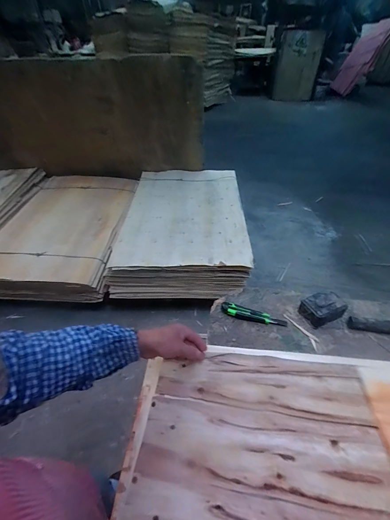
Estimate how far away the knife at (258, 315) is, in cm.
73.3
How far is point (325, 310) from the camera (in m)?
0.695
